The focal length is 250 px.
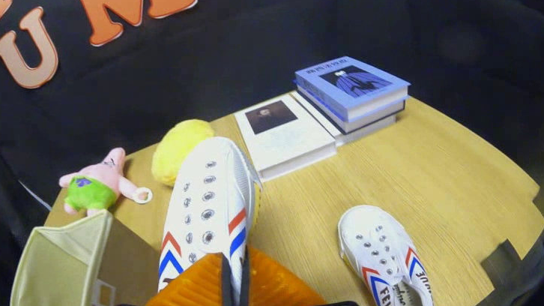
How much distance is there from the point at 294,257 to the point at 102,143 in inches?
30.93

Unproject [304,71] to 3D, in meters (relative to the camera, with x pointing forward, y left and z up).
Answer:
(0.601, -0.090, 0.239)

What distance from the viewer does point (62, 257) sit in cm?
24.7

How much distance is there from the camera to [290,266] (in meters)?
0.312

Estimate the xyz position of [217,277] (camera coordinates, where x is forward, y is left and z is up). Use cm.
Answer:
(10.5, 2.4, -7.0)

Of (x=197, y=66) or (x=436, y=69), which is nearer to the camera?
(x=197, y=66)

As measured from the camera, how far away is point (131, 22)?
0.533 m

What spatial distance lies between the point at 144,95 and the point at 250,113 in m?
0.366

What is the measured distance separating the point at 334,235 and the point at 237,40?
2.156 feet

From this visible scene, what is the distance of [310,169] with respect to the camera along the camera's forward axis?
45.9 cm

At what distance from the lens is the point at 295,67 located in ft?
2.577

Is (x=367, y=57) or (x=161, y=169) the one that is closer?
(x=161, y=169)

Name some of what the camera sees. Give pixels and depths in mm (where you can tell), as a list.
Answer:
- yellow plush (175, 147): 447 mm
- pink starfish plush (100, 181): 442 mm
- wooden bench (446, 179)
- white shoe (207, 205): 155 mm
- blue book (352, 84): 483 mm
- box (60, 280): 215 mm

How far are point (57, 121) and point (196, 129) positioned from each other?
61.5 cm

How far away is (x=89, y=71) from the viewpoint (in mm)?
572

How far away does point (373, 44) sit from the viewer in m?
0.792

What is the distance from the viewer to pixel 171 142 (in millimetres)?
456

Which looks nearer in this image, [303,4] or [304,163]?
[304,163]
